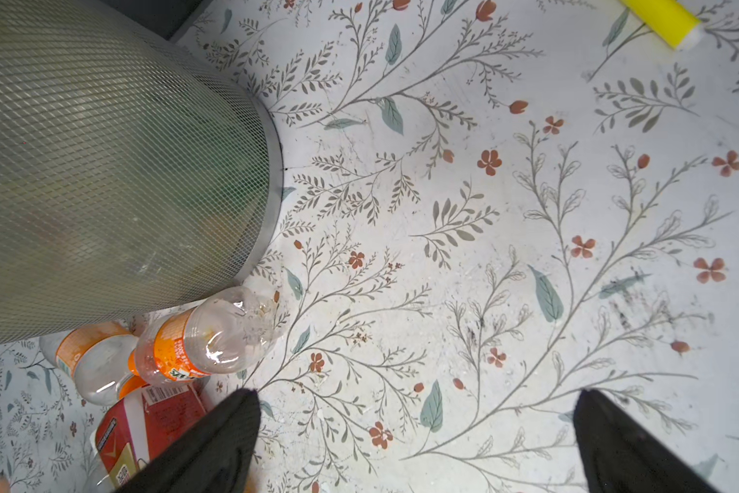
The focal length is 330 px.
Do I correct left or right to get aligned with the yellow marker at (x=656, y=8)? Tell me briefly.
Answer:
Right!
How far is it, along the gripper's heading, from the fingertips to the yellow marker? A rough figure will do. Tell me briefly.
Answer:
15 cm ahead.
